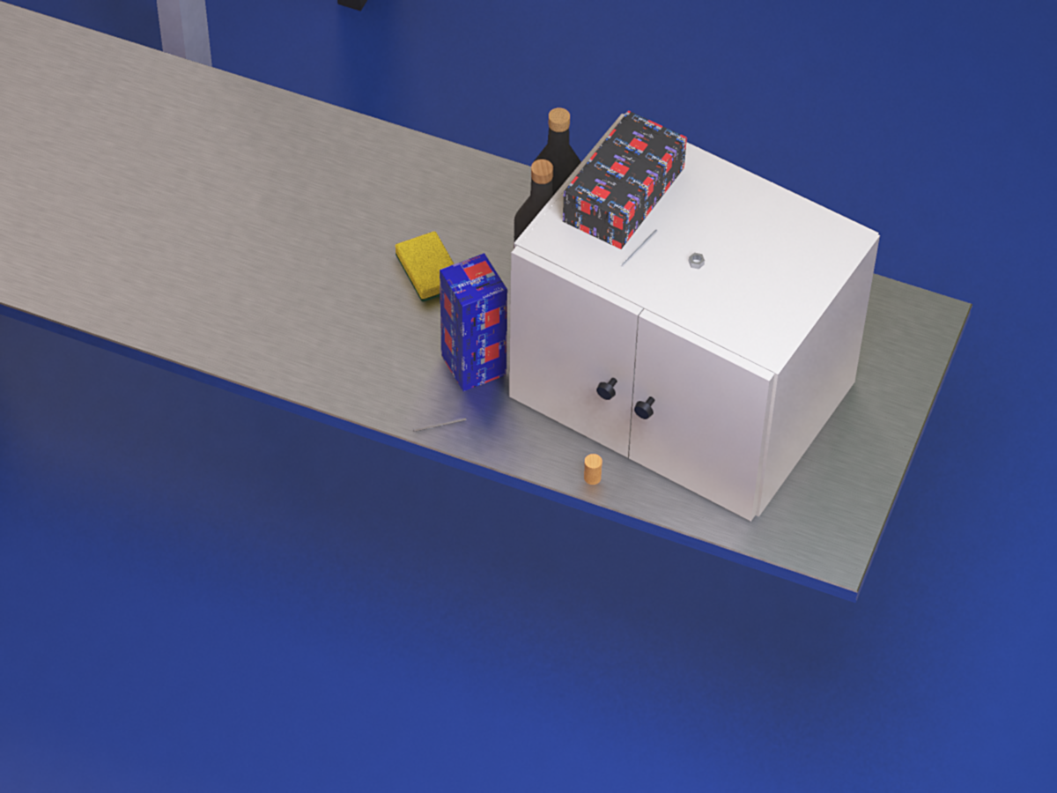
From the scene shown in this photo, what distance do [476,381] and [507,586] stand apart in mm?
731

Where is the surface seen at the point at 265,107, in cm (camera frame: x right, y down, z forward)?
(-40.6, -44.6, 450.4)

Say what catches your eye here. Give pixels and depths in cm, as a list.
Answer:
- sponge (424, 263): 429.2 cm
- cylinder (593, 469): 405.7 cm

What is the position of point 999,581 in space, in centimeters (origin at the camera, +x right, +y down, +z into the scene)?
(78.2, 30.8, 484.4)

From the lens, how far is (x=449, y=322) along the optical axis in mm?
4114

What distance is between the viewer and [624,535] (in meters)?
4.890

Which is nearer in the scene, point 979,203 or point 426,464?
point 426,464

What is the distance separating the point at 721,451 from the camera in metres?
3.968

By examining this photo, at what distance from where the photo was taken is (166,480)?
16.223 feet

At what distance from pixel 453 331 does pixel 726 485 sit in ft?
1.461

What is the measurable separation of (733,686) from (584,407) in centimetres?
81.9

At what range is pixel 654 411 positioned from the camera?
13.095 feet

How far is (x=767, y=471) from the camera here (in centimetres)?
398.5

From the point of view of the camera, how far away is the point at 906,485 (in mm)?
4959

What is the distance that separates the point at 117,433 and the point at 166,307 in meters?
0.781

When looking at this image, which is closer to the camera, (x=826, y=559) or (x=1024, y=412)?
(x=826, y=559)

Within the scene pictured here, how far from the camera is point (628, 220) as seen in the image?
388.9 cm
